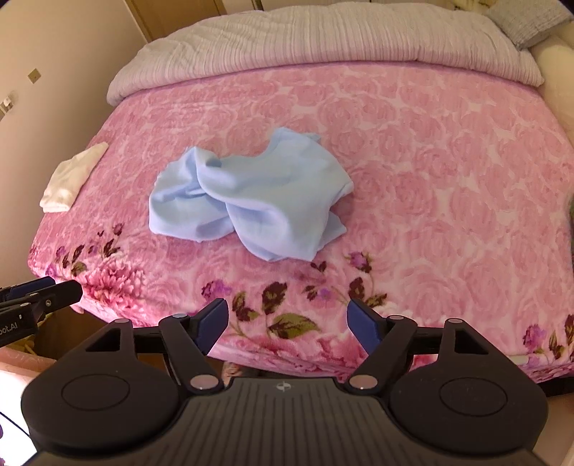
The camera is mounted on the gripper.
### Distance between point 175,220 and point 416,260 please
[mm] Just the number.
461

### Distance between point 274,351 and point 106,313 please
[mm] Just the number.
450

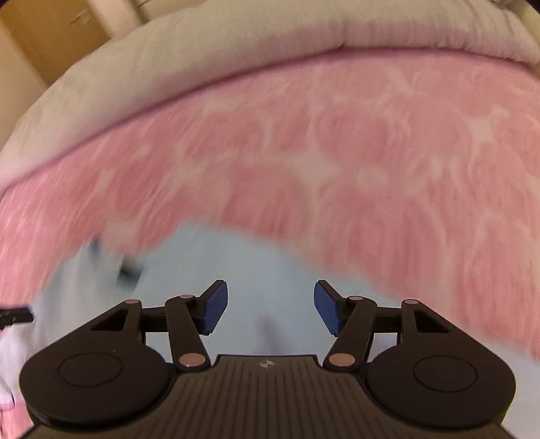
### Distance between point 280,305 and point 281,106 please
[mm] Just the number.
267

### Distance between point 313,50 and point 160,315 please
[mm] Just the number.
480

